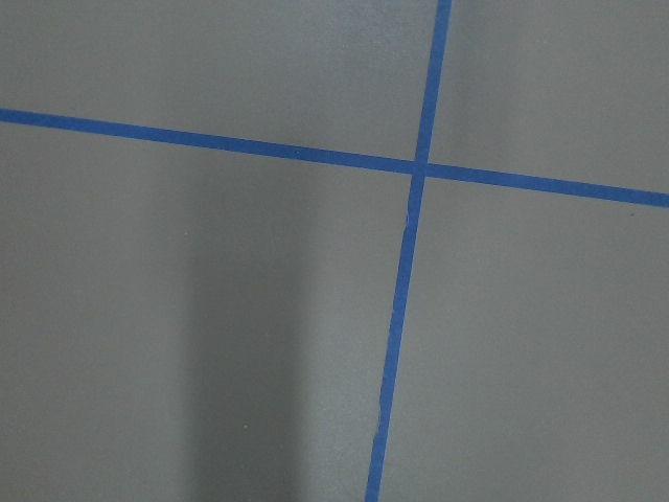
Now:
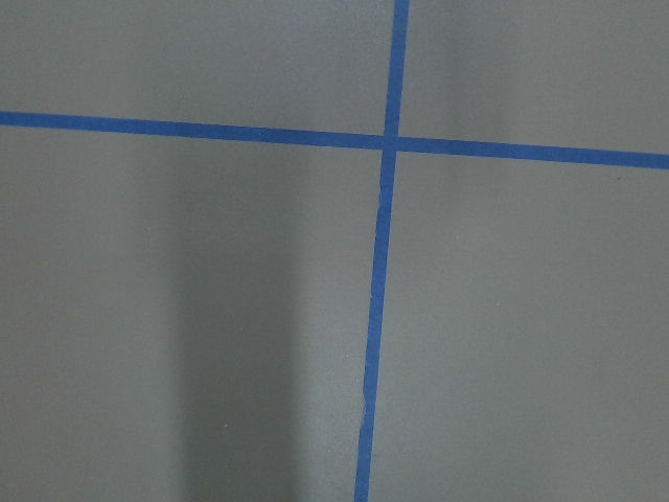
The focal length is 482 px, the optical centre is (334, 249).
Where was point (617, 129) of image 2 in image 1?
[631, 168]
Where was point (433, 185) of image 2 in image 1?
[457, 210]
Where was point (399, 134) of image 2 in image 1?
[429, 161]
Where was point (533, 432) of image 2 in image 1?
[539, 450]
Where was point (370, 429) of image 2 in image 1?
[384, 438]
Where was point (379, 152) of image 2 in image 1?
[409, 176]
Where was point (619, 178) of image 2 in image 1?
[631, 214]
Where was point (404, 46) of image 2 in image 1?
[438, 80]
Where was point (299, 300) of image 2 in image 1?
[324, 311]
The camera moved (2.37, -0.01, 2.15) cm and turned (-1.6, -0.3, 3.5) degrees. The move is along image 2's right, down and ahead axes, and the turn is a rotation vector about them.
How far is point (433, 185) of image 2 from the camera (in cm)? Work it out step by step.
Match in image 1: (457, 210)
Lens distortion: small
Without the rotation = (457, 210) rotated by (1.6, 0.3, -3.5) degrees = (457, 189)
Shift in x = 457 - 433 = 24 px
Pixels from centre = 457 - 334 = 123 px
Depth = (focal length * move right - pixels from centre * move ahead) / shift = (482 * 2.37 - 123 * 2.15) / 24 = (1142.34 - 264.45) / 24 = 877.89 / 24 = 36.6 cm
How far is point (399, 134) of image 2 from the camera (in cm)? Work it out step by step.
Match in image 1: (429, 161)
Lens distortion: small
Without the rotation = (429, 161) rotated by (1.6, 0.3, -3.5) degrees = (426, 141)
Shift in x = 426 - 399 = 27 px
Pixels from centre = 426 - 334 = 92 px
Depth = (focal length * move right - pixels from centre * move ahead) / shift = (482 * 2.37 - 92 * 2.15) / 27 = (1142.34 - 197.8) / 27 = 944.54 / 27 = 35.0 cm
